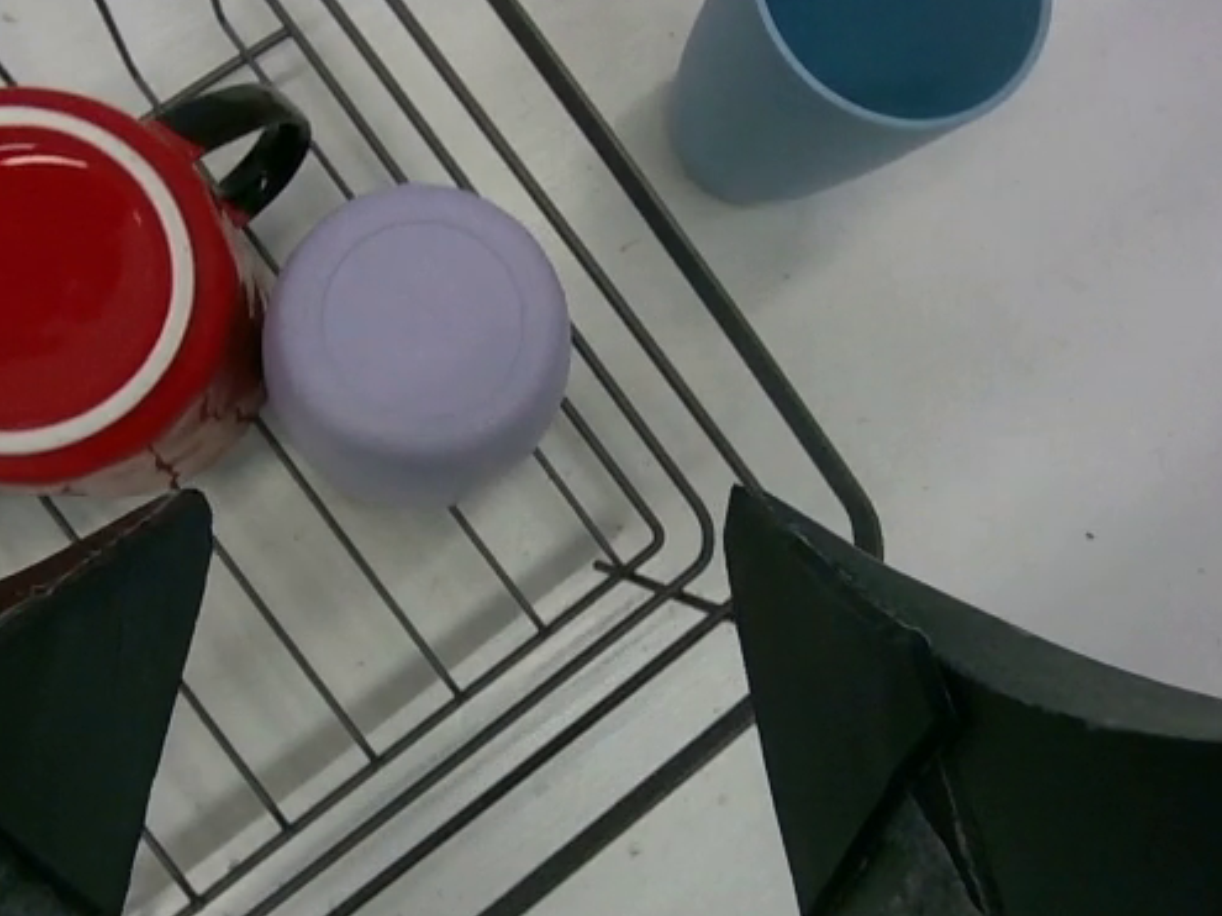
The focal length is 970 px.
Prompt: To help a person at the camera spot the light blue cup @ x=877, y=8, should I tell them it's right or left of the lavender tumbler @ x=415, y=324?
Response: right

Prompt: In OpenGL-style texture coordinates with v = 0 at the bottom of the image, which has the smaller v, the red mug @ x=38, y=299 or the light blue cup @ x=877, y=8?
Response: the red mug

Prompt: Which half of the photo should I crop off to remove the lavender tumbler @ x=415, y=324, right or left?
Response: left

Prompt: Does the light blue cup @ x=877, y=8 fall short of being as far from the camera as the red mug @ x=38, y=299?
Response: no

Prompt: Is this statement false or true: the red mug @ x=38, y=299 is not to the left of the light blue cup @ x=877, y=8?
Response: false

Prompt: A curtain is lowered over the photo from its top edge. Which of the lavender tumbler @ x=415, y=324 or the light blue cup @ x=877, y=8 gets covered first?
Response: the light blue cup

